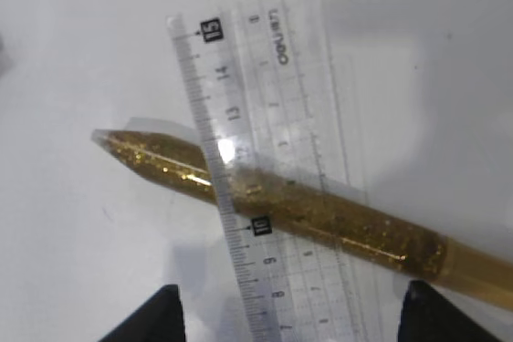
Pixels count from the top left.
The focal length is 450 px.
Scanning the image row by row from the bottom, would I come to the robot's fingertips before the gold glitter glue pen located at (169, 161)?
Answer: yes
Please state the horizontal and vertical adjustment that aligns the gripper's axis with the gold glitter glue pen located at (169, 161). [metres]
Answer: 0.032 m to the left, 0.033 m up
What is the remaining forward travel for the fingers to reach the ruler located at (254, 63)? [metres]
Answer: around 0.015 m
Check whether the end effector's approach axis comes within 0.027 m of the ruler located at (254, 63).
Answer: no
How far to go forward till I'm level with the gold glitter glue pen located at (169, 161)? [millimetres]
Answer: around 15 mm
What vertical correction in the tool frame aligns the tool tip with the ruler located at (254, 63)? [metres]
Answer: 0.059 m up
